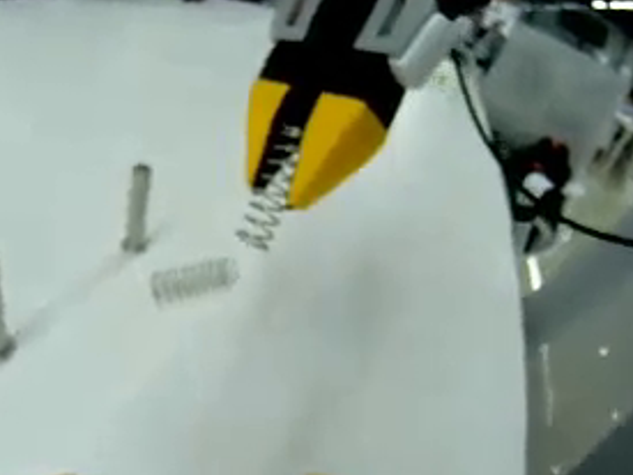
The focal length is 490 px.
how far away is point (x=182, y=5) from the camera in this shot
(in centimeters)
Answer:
124.4 cm
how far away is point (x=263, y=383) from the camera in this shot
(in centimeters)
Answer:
23.9 cm
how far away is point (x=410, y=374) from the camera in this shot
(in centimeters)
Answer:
28.0 cm
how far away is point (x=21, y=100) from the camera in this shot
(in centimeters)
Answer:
44.0 cm
